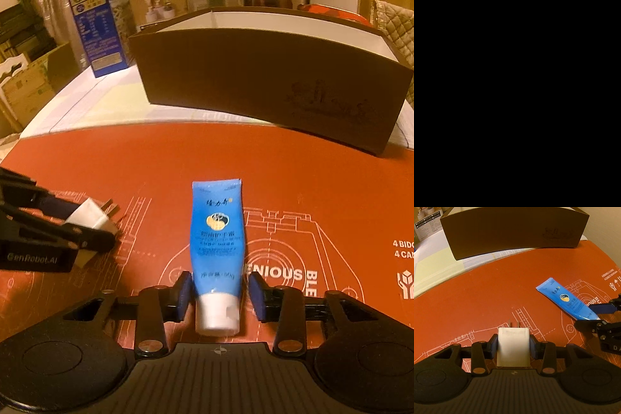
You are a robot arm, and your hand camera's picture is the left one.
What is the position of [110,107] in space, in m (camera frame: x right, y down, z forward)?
(-0.169, -0.174, 0.364)

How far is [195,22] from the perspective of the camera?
0.346m

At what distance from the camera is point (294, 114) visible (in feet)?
0.810

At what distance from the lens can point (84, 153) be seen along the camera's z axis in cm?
29.6

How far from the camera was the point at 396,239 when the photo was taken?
16.2 cm

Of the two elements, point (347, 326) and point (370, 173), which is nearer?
point (347, 326)

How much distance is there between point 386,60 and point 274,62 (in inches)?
4.50

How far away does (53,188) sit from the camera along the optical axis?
0.866 ft

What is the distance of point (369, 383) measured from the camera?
0.033 metres

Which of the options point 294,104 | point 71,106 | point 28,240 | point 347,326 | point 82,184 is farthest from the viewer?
point 71,106

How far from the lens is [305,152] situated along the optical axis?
0.239m

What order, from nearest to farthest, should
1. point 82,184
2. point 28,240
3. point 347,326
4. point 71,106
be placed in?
point 347,326 < point 28,240 < point 82,184 < point 71,106

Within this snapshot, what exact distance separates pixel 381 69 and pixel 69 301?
0.350 meters

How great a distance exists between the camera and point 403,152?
22.3 cm

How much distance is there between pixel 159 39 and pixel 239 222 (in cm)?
24.2

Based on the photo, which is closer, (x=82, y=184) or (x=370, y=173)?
(x=370, y=173)

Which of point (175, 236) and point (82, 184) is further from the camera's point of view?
point (82, 184)

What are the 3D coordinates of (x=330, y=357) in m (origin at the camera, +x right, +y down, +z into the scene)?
(0.031, 0.038, 0.046)

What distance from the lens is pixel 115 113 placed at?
0.345 m

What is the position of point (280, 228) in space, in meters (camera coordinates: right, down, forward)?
(0.060, 0.017, 0.189)

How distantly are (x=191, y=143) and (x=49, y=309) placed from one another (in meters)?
0.230

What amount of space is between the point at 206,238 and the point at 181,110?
8.89 inches

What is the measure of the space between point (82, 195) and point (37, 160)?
0.551ft
